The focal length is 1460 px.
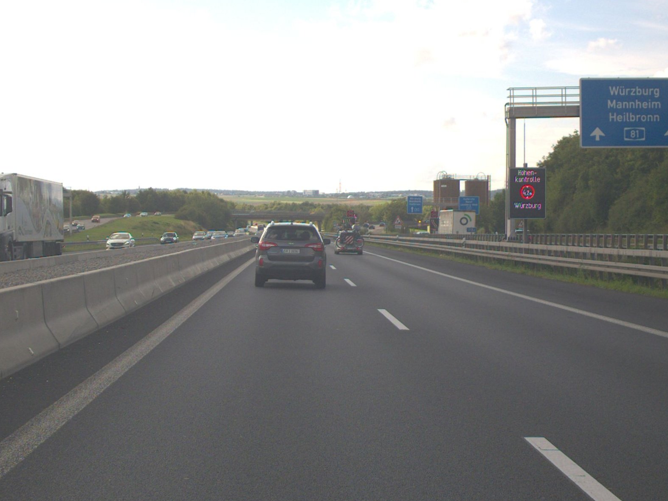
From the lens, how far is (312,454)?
9925mm

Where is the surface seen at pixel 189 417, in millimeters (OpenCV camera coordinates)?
(-1154, 1328, 11625)

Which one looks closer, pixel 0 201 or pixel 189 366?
pixel 189 366

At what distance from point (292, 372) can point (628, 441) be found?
5486 mm

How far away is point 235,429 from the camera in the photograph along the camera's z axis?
435 inches

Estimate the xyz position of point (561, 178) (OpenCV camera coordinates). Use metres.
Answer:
(10.80, -3.38, 69.28)

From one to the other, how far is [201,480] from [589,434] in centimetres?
353

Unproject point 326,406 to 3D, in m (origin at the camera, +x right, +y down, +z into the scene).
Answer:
(-0.07, 1.34, 12.60)

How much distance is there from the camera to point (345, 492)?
843 cm

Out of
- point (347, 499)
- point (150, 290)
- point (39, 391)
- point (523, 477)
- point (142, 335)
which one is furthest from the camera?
point (150, 290)

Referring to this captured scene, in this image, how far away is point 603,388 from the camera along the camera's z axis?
14.4 meters

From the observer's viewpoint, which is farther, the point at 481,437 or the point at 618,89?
the point at 618,89

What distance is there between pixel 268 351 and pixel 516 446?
788 centimetres

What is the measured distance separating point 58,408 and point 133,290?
13.4 metres

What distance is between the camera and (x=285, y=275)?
3651 centimetres

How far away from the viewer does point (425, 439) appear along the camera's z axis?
423 inches

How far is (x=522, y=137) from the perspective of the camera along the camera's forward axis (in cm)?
7458

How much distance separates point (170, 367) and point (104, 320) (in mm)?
5409

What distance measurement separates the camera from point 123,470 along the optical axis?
9.00 metres

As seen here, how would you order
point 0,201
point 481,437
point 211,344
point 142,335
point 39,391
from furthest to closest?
point 0,201
point 142,335
point 211,344
point 39,391
point 481,437

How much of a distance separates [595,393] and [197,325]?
9.83 meters

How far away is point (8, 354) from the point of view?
1434 centimetres

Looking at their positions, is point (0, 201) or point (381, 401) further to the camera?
point (0, 201)
